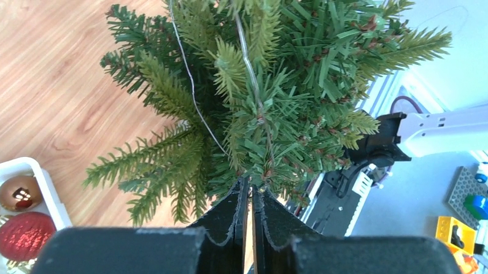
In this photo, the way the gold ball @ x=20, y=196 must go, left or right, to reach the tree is right.
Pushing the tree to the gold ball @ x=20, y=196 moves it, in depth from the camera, farther
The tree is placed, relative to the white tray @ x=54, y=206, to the right in this shot.
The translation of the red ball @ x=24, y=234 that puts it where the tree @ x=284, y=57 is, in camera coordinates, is 279 mm to the right, 142 mm up and 176 mm back.
